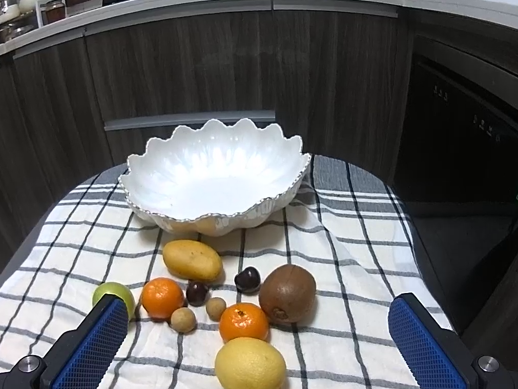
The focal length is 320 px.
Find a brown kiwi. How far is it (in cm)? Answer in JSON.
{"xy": [287, 293], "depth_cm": 28.8}
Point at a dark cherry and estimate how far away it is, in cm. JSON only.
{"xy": [197, 293], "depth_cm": 32.8}
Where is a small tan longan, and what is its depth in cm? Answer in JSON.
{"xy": [183, 320], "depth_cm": 29.5}
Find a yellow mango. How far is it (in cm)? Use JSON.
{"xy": [192, 259], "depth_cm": 35.1}
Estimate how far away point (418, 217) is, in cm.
81.0
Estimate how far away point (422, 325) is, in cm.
8.1
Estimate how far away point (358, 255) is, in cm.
38.2
